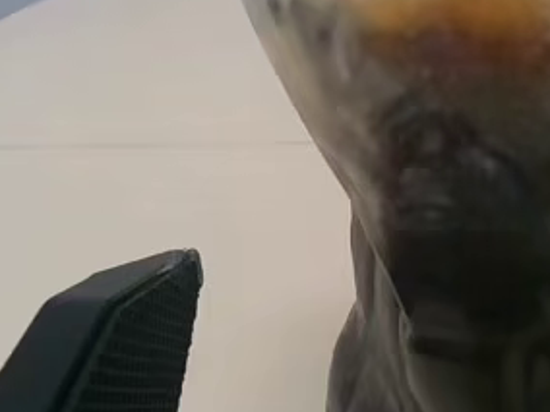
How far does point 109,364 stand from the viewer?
0.245 ft

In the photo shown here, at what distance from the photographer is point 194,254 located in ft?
0.34

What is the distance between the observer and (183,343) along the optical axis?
9.8 centimetres

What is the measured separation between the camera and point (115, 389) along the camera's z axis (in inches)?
2.97

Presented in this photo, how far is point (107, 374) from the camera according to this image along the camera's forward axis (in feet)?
0.24
